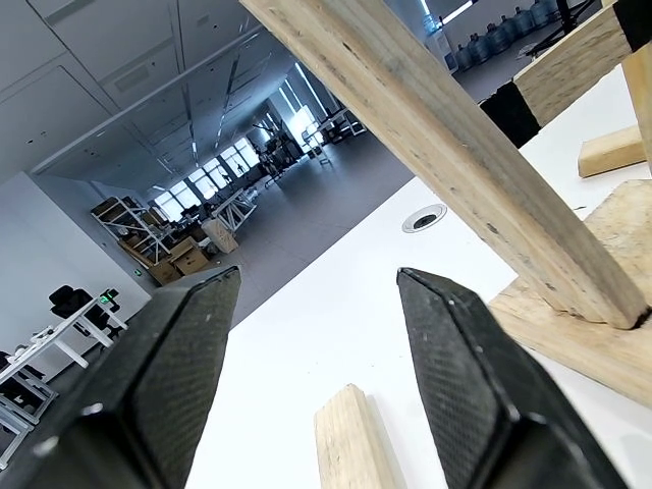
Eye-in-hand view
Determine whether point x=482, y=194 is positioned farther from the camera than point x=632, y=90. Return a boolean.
False
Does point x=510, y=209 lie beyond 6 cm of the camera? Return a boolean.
True
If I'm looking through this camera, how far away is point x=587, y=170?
27.9 cm.
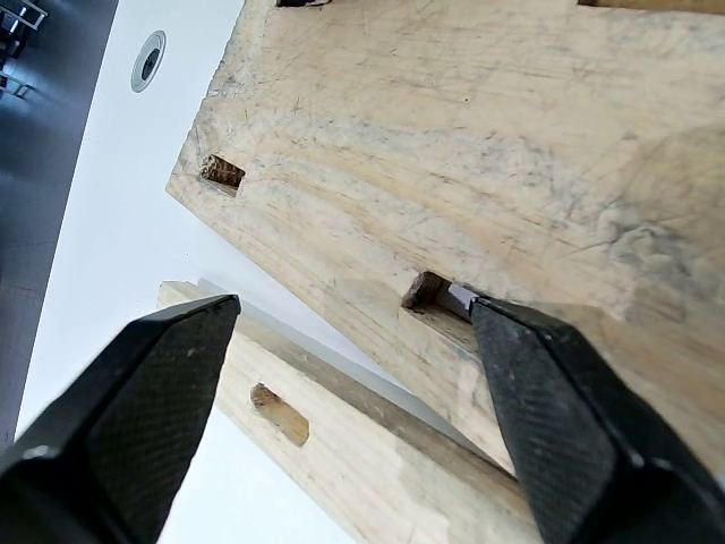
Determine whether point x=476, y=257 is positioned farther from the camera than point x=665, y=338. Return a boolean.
True
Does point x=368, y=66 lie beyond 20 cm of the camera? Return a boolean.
False
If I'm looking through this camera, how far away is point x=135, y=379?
5.9 cm.
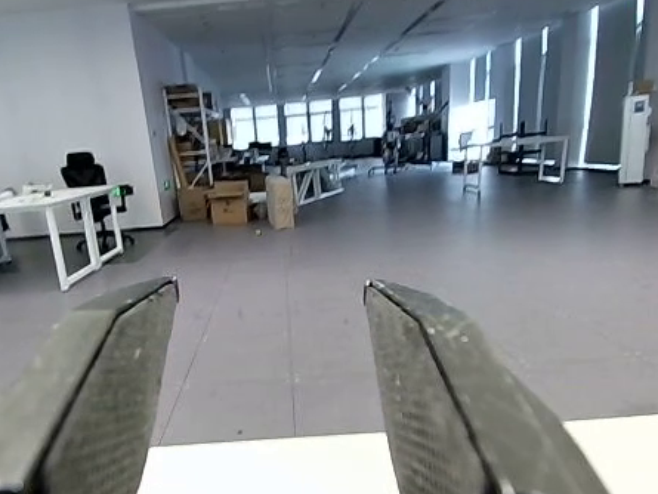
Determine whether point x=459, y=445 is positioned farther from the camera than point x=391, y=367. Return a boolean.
False
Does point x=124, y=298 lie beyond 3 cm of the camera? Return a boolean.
True
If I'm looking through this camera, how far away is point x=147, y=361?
7.7 cm.
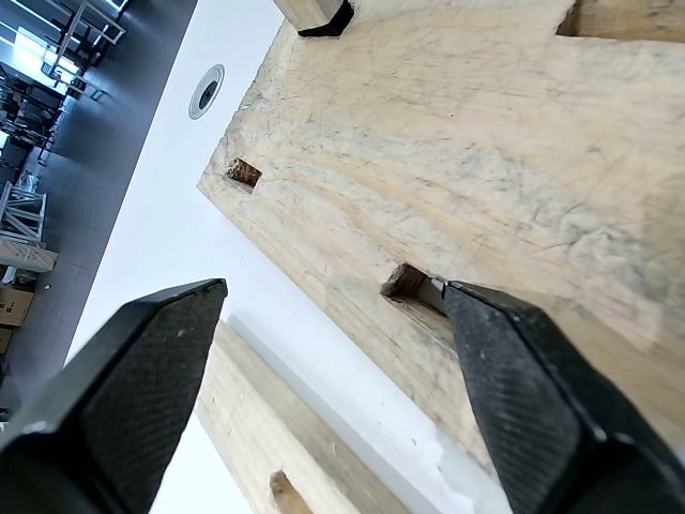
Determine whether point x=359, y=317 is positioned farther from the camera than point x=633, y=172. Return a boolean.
True
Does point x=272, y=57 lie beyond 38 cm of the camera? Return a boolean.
False
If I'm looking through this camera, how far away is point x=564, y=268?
8.5 cm.
